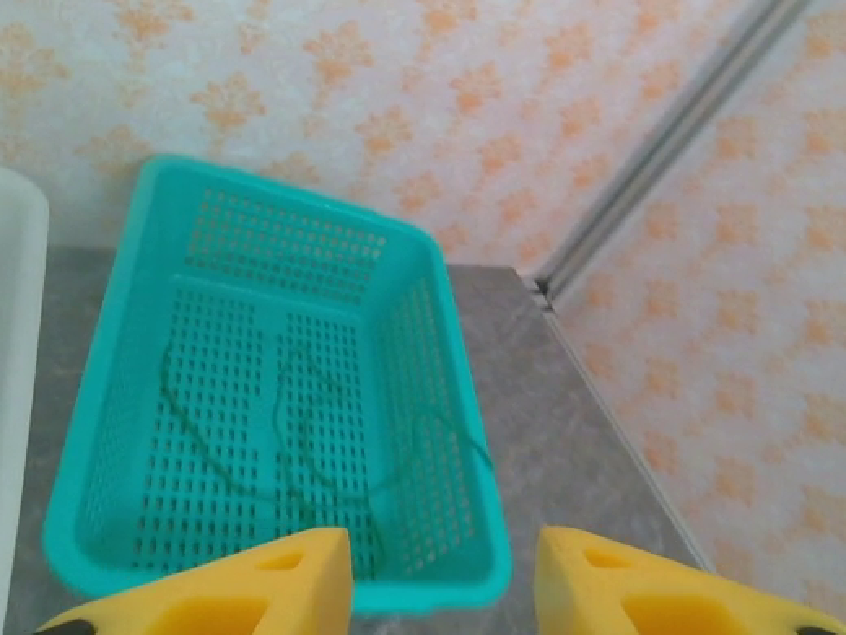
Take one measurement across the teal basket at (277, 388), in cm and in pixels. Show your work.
True size ≈ 26.0 cm
Edges: (85, 373), (475, 399)
Apparent size = sqrt((475 - 85)^2 + (399 - 373)^2) = 391 px
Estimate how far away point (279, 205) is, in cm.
55.4
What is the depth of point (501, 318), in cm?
75.9
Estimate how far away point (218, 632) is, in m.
0.074
